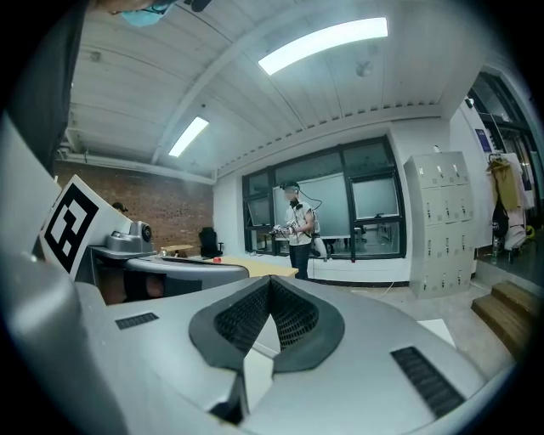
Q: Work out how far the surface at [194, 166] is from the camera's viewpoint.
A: approximately 317 cm
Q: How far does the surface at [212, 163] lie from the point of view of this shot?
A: approximately 317 cm
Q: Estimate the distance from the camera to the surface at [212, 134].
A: approximately 206 cm
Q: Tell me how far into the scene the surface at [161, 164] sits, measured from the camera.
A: approximately 263 cm
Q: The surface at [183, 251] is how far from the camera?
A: approximately 287 cm
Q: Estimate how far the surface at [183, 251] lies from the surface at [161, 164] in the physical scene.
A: approximately 239 cm
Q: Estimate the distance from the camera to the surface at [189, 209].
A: approximately 316 cm
